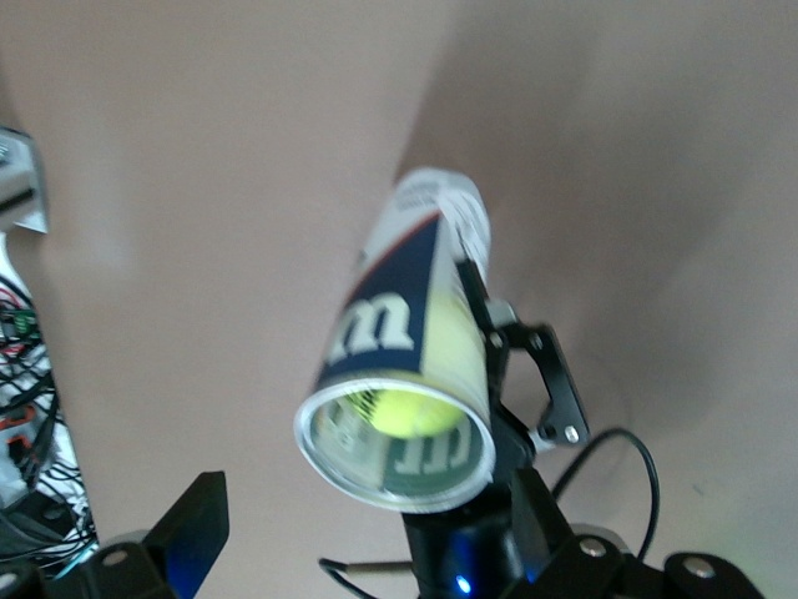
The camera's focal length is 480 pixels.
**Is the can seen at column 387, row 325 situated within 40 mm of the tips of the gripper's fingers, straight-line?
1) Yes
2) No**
2)

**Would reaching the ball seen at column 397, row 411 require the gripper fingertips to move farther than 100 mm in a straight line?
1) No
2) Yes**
1)

